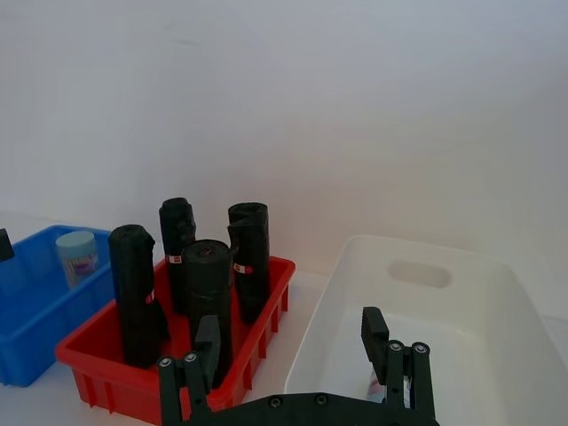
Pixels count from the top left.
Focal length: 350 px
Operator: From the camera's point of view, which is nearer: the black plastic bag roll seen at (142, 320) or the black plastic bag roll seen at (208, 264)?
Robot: The black plastic bag roll seen at (208, 264).
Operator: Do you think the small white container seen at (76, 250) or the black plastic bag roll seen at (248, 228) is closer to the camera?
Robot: The black plastic bag roll.
